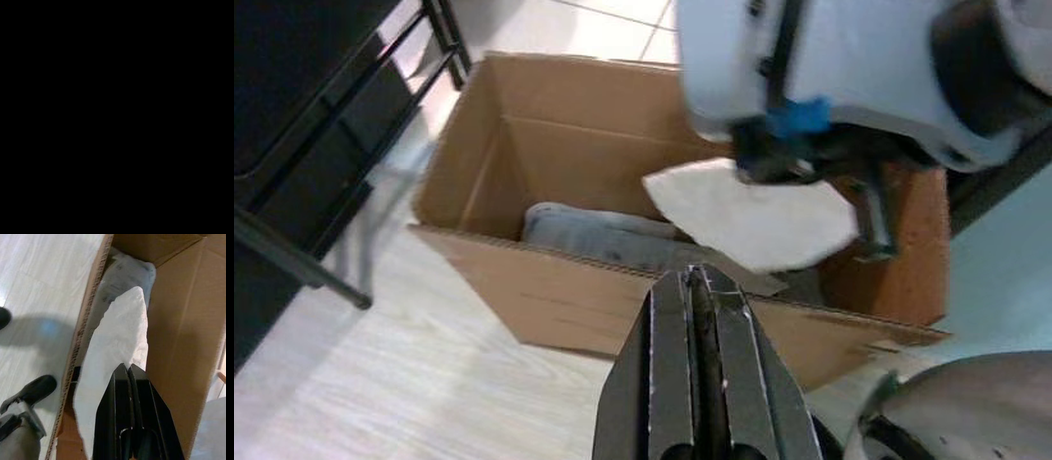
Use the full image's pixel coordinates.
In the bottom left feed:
Camera-to-point at (126, 271) range, in millimetres?

around 497 mm

How much more remote from the camera is the point at (38, 398) than the tissue @ (115, 352), in millimetres?

around 444 mm

What's the z-distance of the point at (149, 292) from the camera, in millimetres?

around 525 mm

